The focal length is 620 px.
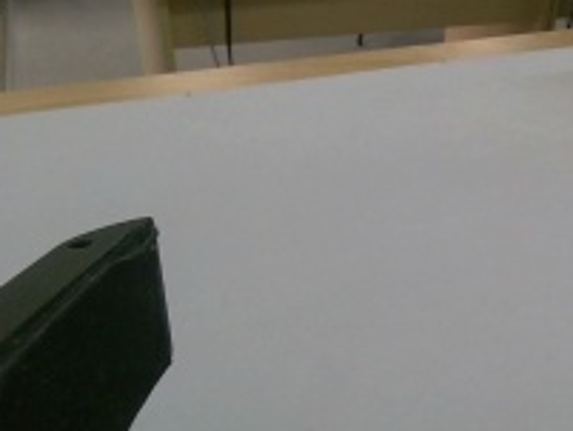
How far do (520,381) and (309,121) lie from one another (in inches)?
8.99

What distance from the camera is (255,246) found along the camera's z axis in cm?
28.0

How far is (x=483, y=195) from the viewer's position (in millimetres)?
308

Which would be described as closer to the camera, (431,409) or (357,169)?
(431,409)

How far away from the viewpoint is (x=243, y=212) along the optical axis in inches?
11.99

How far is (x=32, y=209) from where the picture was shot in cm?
31.3

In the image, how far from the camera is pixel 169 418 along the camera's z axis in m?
0.20

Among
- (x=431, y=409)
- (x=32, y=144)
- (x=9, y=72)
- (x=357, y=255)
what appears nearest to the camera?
(x=431, y=409)

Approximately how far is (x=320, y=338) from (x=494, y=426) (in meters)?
0.07

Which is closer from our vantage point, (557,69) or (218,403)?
(218,403)

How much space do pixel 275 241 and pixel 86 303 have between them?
20.8 cm

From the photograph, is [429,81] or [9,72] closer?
[429,81]

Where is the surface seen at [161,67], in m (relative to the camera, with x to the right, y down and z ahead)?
(-0.316, -0.387, 1.713)

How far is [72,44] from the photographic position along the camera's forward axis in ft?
8.95

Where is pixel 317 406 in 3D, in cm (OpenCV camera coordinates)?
(1.1, 6.3, 20.3)

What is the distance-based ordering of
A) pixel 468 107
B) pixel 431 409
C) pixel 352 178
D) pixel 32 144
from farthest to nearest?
1. pixel 468 107
2. pixel 32 144
3. pixel 352 178
4. pixel 431 409

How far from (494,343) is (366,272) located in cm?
6.4

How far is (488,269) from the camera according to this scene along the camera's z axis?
0.26 m

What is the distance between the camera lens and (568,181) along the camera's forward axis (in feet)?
1.04

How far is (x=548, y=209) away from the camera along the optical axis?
0.29 m

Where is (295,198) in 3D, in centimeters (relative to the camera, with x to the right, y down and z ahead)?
(0.6, -0.8, 31.3)

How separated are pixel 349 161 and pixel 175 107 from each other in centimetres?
12.8

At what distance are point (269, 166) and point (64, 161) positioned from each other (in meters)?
0.11
